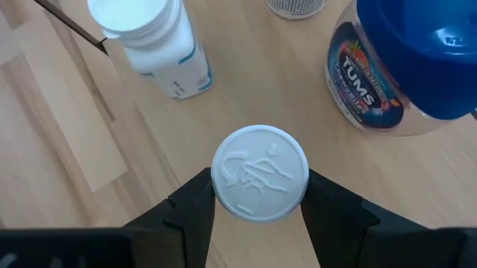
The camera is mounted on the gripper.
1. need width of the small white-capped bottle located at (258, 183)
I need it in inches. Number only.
1.5
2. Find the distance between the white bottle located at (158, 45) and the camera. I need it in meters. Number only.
0.119
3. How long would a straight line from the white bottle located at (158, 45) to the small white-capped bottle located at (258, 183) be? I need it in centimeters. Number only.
8.3
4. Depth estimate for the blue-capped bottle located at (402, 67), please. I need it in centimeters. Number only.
9.5
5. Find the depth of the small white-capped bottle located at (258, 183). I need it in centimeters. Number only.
9.3
